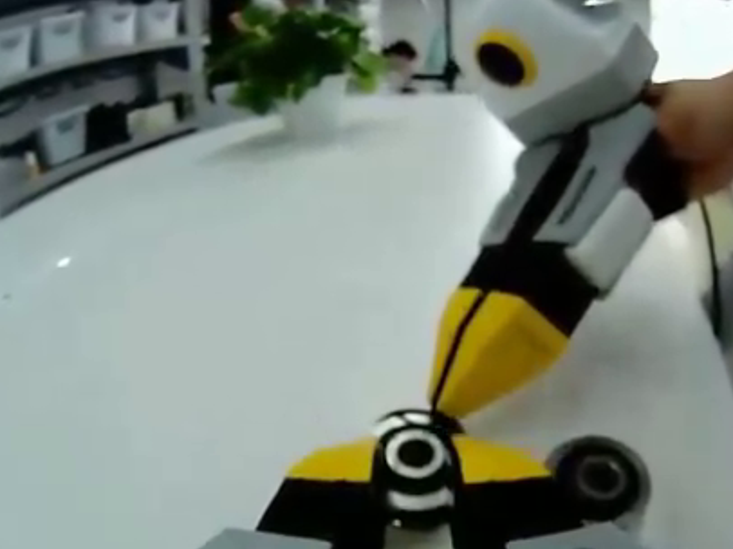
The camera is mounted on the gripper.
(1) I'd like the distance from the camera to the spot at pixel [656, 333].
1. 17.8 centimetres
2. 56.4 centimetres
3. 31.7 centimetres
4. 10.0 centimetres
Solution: 1.
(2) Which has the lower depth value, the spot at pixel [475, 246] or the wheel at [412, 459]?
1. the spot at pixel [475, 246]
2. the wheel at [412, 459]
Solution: 2.
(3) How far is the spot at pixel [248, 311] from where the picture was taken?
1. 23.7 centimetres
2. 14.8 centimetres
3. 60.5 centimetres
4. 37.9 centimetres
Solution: 1.
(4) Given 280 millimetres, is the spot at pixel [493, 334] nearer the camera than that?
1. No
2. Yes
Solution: 2.
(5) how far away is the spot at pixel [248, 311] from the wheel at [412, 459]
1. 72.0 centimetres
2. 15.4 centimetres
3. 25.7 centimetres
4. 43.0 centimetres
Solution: 2.
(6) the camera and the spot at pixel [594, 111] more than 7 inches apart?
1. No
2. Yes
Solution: 1.
